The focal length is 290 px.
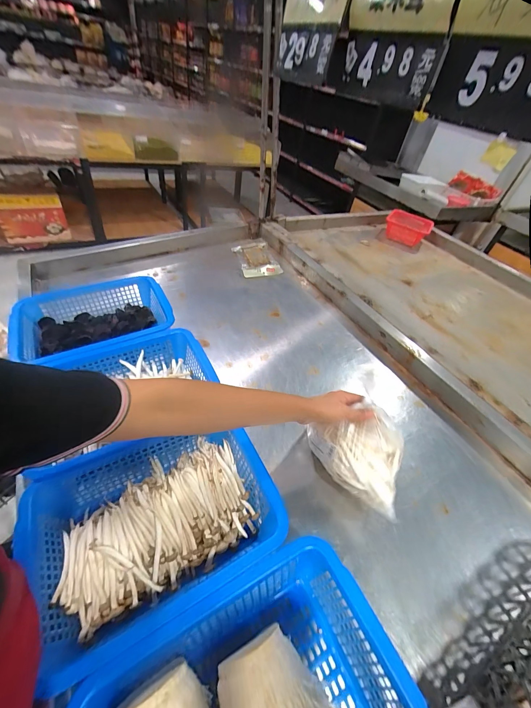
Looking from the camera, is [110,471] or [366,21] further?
[366,21]

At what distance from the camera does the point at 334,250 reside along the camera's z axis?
1.114m

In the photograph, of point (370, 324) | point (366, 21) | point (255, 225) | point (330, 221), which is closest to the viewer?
point (366, 21)

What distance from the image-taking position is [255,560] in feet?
1.148

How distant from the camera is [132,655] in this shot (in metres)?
0.287

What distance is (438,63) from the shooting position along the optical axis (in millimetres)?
444

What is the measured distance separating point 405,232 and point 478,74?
0.914m

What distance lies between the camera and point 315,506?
1.582 feet

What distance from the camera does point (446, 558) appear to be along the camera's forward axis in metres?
0.442

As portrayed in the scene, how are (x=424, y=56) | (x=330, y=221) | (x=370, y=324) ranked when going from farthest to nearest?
(x=330, y=221) > (x=370, y=324) > (x=424, y=56)

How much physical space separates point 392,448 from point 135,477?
0.409 metres

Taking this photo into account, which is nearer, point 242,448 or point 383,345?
point 242,448

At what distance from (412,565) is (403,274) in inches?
36.61

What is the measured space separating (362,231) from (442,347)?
29.88 inches

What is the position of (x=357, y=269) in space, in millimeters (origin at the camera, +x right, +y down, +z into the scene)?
(329, -302, 1034)

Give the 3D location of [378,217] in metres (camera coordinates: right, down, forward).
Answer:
(0.530, -0.636, 1.351)

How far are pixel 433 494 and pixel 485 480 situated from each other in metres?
0.110

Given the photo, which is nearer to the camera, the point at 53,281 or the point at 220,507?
the point at 220,507

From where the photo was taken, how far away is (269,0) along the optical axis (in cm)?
71.8

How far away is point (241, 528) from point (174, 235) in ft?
2.986

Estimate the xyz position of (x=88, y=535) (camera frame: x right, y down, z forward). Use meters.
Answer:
(-0.240, 0.246, 0.392)

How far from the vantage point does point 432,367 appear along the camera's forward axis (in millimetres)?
649

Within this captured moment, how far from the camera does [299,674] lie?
30.4cm
